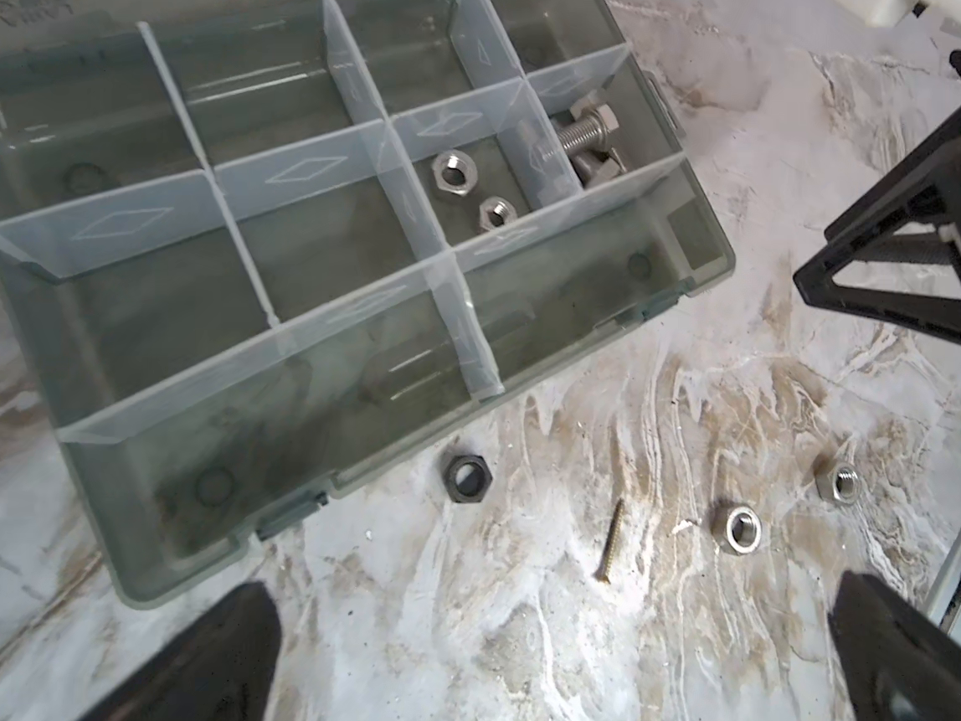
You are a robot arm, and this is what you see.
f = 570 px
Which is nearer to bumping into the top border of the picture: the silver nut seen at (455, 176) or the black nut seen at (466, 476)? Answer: the silver nut
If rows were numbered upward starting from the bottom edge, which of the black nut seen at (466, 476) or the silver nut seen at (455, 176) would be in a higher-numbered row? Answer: the silver nut
